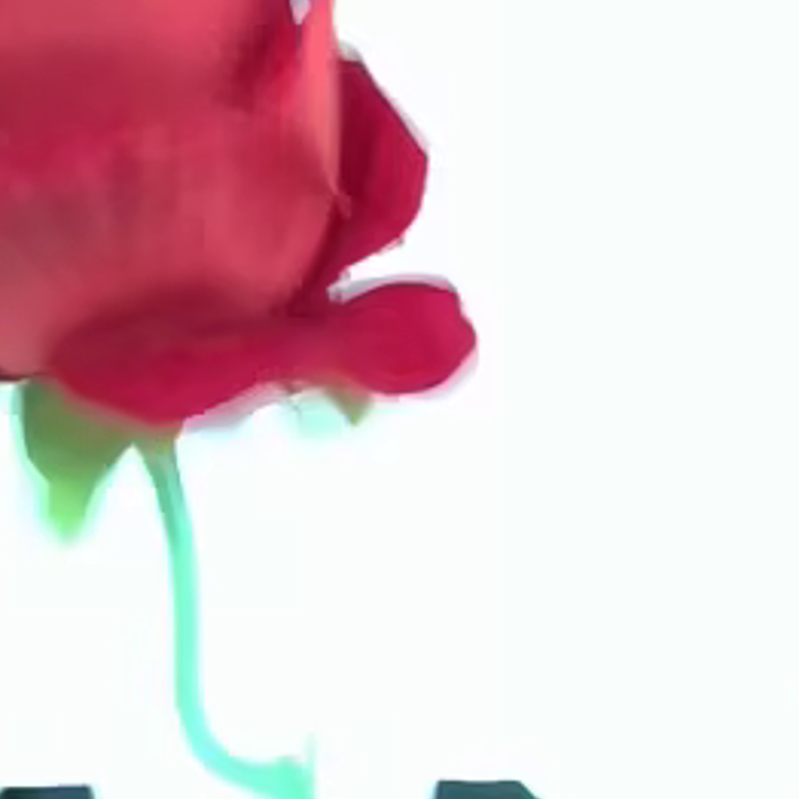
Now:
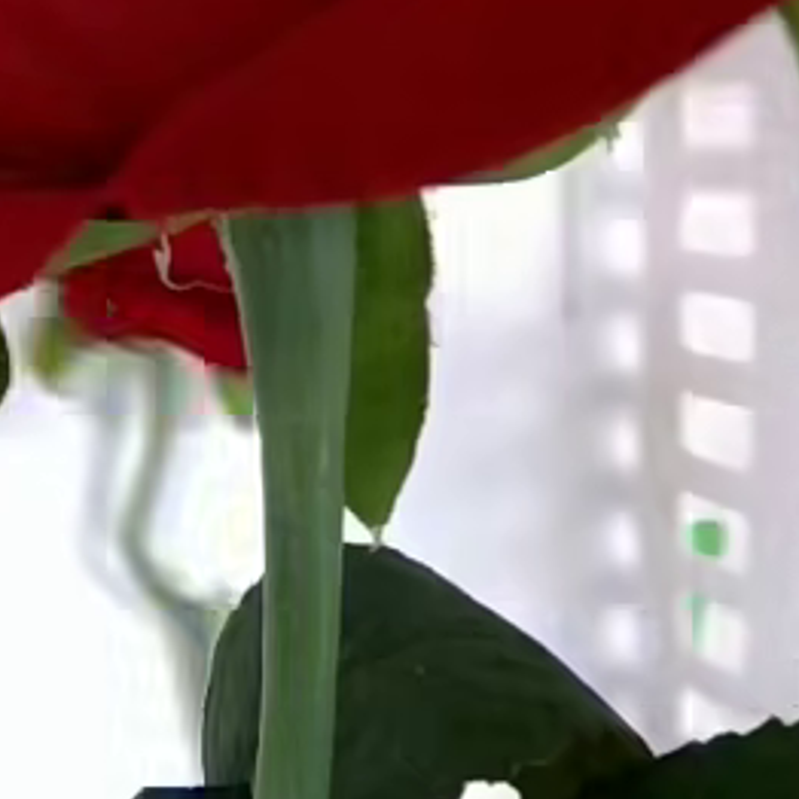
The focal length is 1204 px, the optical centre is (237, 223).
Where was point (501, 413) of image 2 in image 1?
[618, 309]
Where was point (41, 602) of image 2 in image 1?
[62, 743]
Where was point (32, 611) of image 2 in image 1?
[54, 758]
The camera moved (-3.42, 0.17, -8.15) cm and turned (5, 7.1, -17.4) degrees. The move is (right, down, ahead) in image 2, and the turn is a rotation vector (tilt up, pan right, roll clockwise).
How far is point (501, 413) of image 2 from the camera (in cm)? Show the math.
In image 1: (618, 309)
Lens distortion: small
Without the rotation = (618, 309) rotated by (-5, -7.1, 17.4) degrees = (408, 497)
Shift in x = 408 − 501 = -93 px
Pixels from centre = 408 − 237 = 171 px
Depth = (focal length × move right − pixels from centre × move ahead) / shift = (1204 × (-3.42) − 171 × (-8.15)) / (-93) = (-4117.68 − (-1393.65)) / (-93) = -2724.03 / (-93) = 29.3 cm
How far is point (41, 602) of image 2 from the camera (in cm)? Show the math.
In image 1: (62, 743)
Lens distortion: small
Without the rotation = (62, 743) rotated by (-5, -7.1, 17.4) degrees = (-280, 785)
Shift in x = -280 − 41 = -321 px
Pixels from centre = -280 − 237 = -517 px
Depth = (focal length × move right − pixels from centre × move ahead) / shift = (1204 × (-3.42) − (-517) × (-8.15)) / (-321) = (-4117.68 − 4213.55) / (-321) = -8331.23 / (-321) = 26.0 cm
